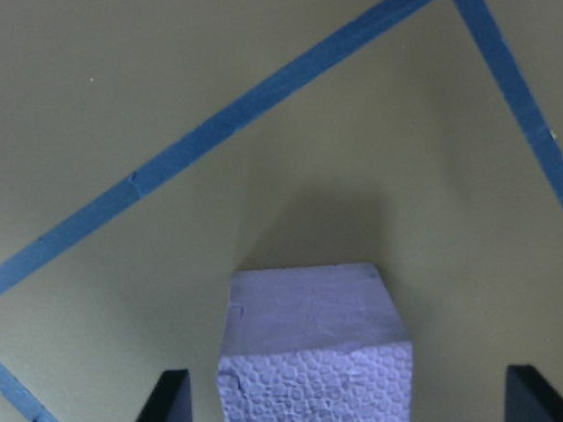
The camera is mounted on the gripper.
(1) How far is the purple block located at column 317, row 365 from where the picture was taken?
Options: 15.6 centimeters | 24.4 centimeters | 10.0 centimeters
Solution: 15.6 centimeters
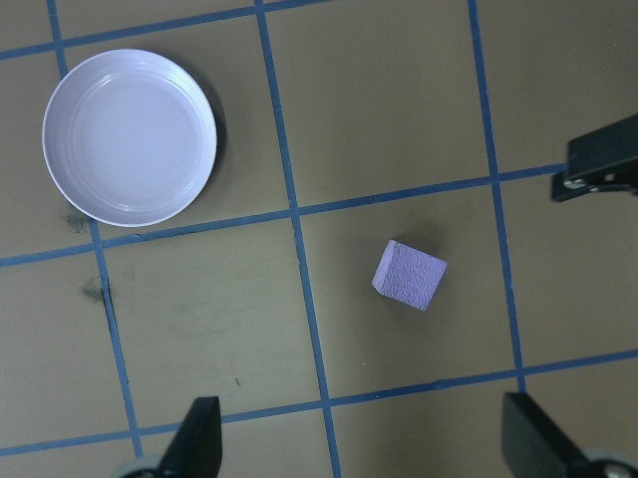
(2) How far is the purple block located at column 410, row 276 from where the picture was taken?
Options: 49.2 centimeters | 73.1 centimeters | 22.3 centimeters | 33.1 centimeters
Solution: 49.2 centimeters
